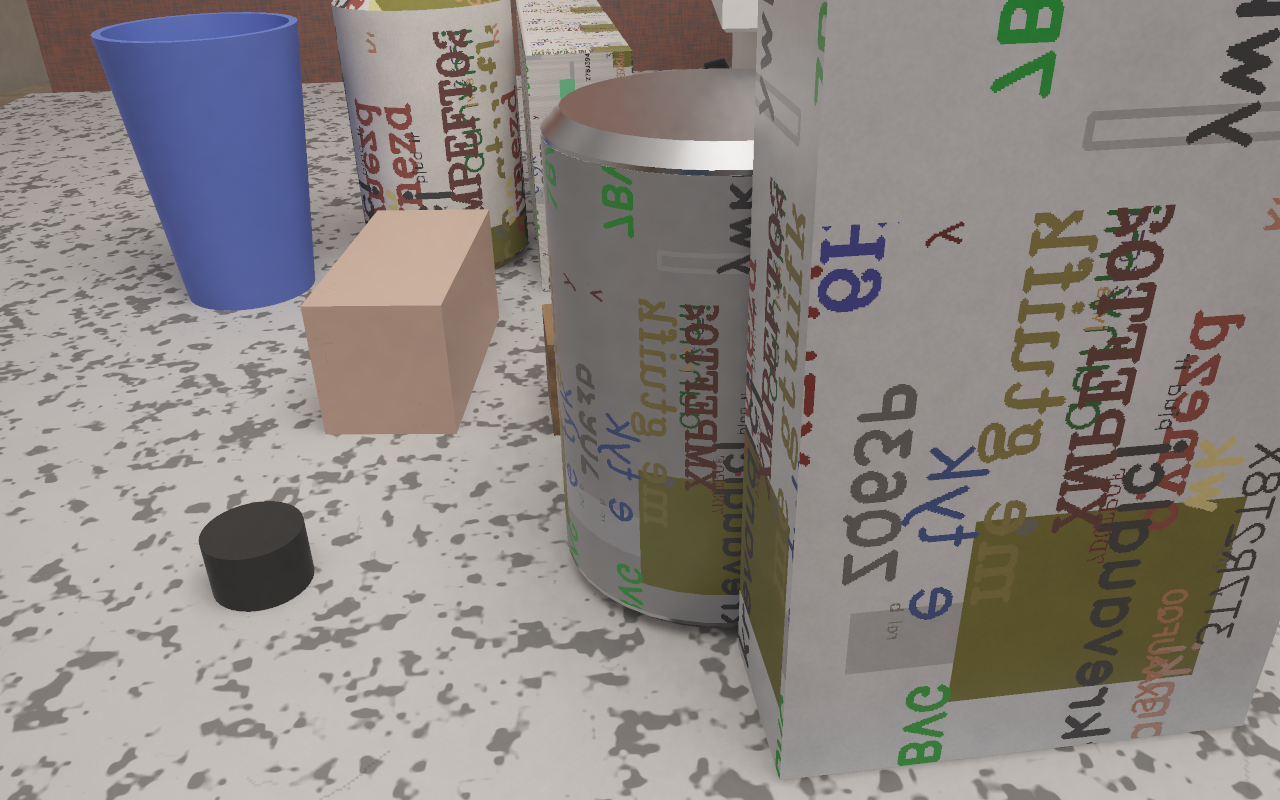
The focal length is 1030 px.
The distance between the camera and the block at (404, 323) comes out to 0.294 m.
Out of the cup at (220, 148) and the cap at (257, 556), the one further from the camera is the cup.
The spot at (841, 462) has a depth from the camera of 0.160 m.
Out of the spot at (1231, 213) and the spot at (342, 149), the one further from the camera is the spot at (342, 149).
The camera is separated from the spot at (108, 647) by 0.230 m.
